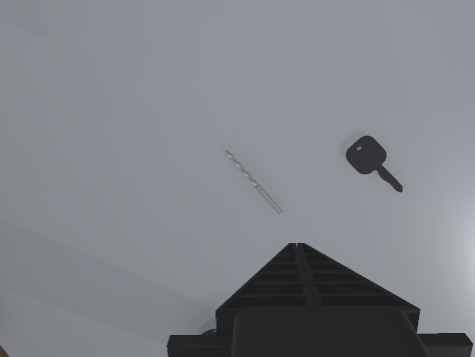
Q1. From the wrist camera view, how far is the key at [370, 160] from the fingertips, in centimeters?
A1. My estimate: 10.7 centimeters.

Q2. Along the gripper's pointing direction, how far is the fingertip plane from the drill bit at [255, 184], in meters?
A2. That'd be 0.093 meters.

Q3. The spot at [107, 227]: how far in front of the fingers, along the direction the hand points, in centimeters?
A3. Close to 11.0 centimeters.

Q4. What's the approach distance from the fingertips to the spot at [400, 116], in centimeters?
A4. 8.4 centimeters.

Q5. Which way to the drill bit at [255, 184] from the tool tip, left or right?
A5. My answer: left.

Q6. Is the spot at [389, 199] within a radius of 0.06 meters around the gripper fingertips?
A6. no

